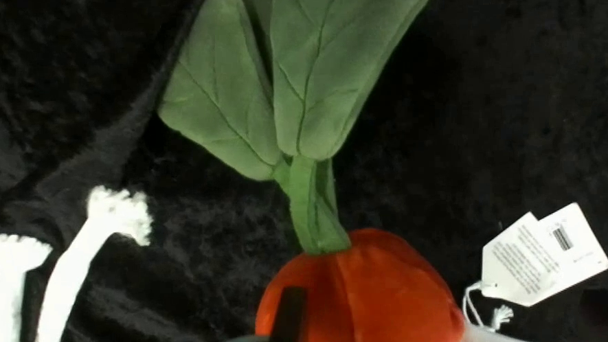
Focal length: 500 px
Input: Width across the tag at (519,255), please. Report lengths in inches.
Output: Approximately 1.6 in.
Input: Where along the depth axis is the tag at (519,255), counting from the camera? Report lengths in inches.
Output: Approximately 8.9 in.
